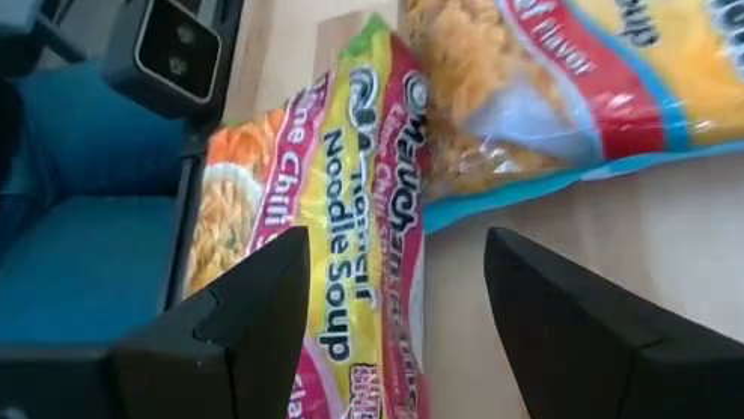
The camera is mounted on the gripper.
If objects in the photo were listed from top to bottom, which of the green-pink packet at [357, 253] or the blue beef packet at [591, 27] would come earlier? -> The blue beef packet
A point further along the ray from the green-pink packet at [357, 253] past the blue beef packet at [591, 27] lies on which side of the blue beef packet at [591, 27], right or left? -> Right
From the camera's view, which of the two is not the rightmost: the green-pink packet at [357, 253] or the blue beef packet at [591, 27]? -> The green-pink packet
